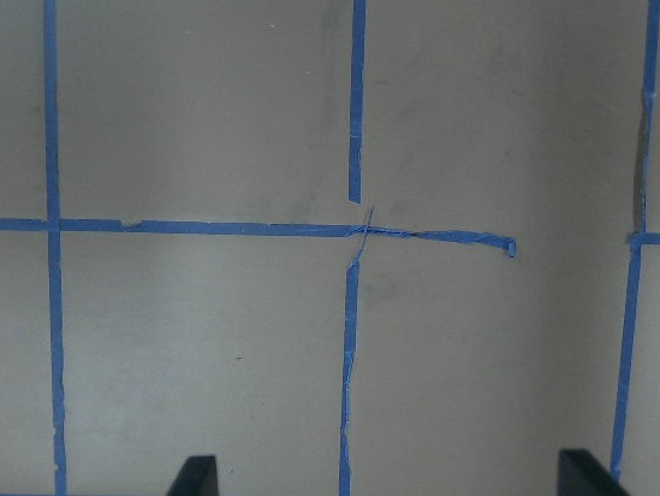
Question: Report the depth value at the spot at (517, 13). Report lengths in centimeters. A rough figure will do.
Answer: About 44 cm.

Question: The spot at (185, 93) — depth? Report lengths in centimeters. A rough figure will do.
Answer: About 45 cm.

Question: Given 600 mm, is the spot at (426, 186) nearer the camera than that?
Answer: Yes.

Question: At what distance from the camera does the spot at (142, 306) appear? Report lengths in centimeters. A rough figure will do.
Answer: About 46 cm.

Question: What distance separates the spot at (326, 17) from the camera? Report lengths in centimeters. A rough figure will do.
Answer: About 44 cm.

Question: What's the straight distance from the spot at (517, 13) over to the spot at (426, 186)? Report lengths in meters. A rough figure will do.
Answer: About 0.15 m.

